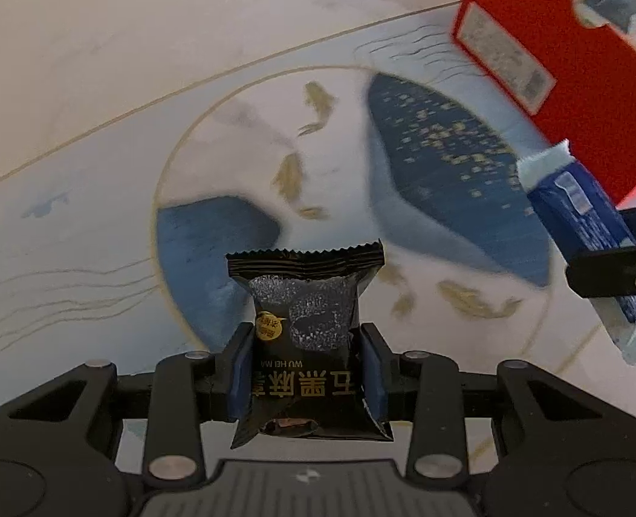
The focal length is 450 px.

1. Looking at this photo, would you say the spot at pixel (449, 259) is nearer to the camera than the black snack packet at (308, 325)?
No.
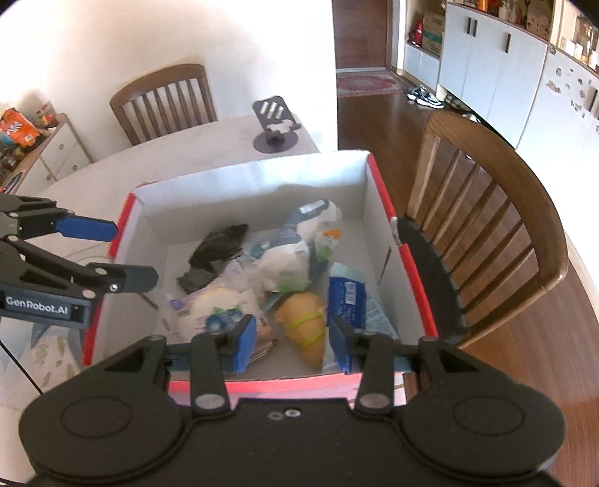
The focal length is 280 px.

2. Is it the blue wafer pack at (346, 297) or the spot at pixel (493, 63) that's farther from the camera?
spot at pixel (493, 63)
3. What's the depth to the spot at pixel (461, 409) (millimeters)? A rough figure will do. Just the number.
49
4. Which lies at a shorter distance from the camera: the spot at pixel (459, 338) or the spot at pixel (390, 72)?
spot at pixel (459, 338)
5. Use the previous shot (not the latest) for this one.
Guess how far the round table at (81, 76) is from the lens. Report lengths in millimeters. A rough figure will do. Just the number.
290
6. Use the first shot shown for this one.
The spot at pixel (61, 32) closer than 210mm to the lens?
No.
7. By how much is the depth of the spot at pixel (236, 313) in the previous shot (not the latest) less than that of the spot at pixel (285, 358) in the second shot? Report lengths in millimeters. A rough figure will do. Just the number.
37
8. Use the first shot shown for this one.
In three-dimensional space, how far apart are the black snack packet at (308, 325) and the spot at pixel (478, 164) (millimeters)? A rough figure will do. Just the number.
207
